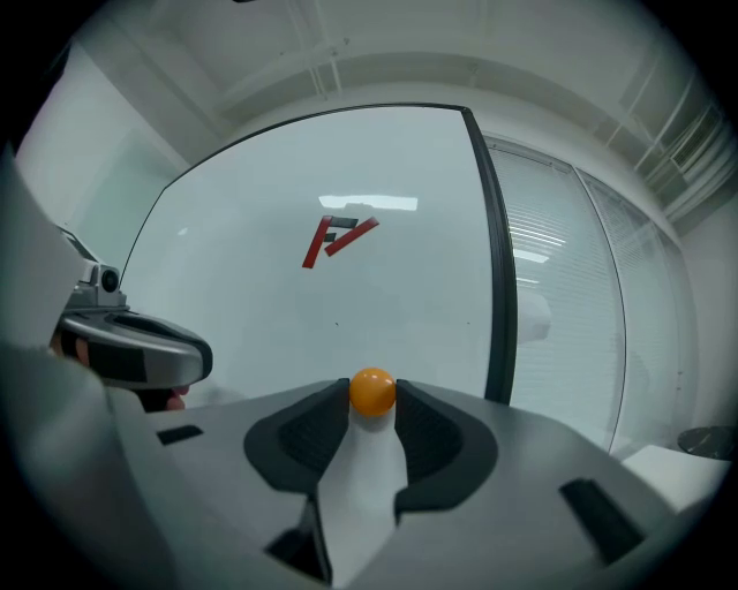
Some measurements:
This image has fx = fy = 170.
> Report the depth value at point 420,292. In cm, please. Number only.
12.7
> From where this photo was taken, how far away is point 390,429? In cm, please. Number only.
10.3
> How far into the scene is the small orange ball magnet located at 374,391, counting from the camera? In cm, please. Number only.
10.5
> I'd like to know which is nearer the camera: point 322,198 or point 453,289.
point 453,289
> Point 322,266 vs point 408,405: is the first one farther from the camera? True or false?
true
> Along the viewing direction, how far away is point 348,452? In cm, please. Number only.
10.1
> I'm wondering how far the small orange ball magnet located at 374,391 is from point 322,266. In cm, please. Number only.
10.6
